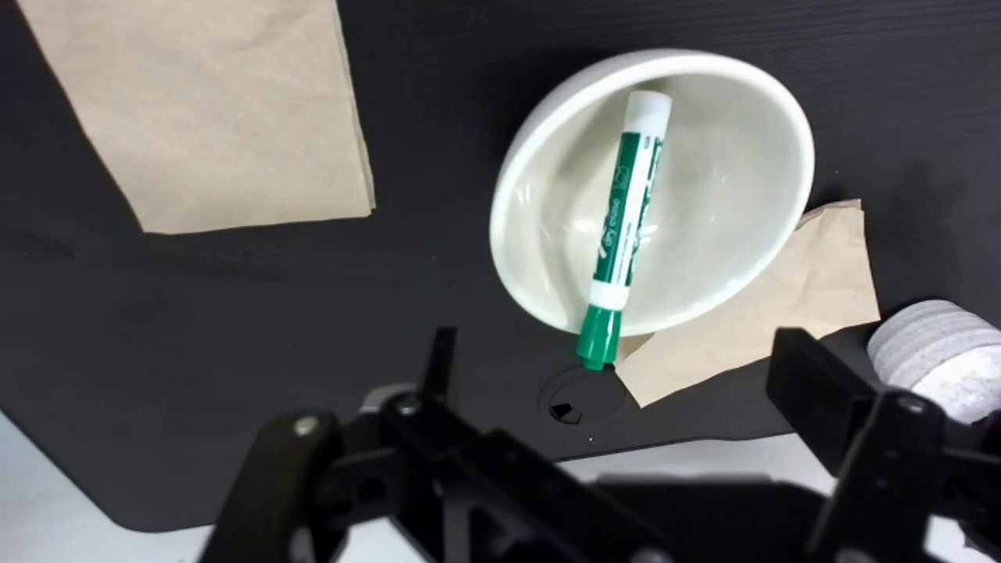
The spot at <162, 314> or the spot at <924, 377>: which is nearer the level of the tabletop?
The spot at <162, 314>.

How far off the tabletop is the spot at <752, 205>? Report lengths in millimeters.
44 millimeters.

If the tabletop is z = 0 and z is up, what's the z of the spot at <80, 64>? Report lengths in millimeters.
0 millimeters.

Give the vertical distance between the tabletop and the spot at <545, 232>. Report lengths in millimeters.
34 millimeters.

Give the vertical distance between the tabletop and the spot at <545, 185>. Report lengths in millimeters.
19 millimeters.

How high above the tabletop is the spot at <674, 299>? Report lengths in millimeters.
58 millimeters.

